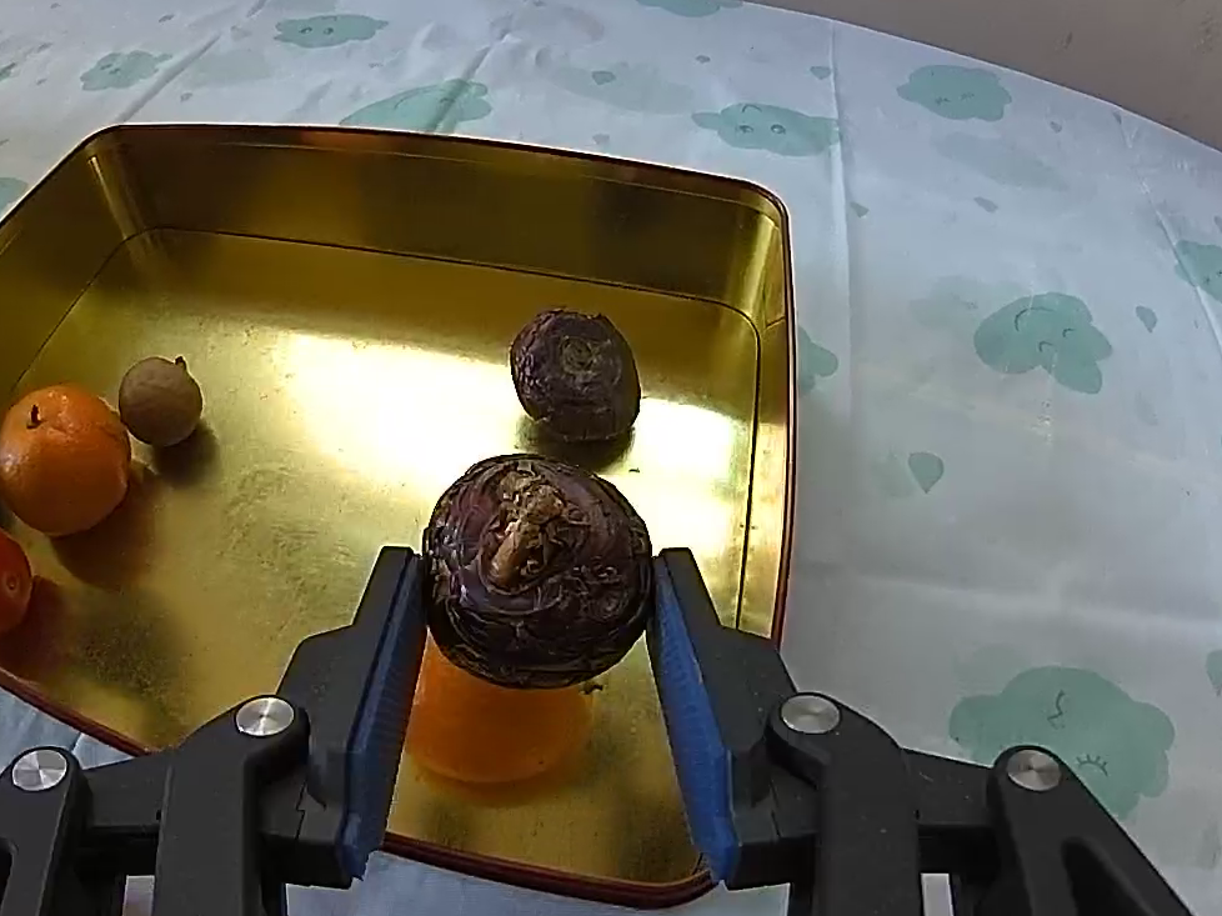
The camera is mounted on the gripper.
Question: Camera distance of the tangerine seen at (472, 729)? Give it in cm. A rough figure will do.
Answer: 13 cm

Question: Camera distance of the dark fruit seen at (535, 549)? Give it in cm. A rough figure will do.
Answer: 11 cm

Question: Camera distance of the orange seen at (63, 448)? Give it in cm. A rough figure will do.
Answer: 17 cm

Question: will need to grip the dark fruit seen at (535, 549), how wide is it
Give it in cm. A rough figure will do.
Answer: 3 cm

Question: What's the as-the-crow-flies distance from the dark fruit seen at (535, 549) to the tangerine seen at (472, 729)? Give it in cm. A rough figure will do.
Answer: 5 cm

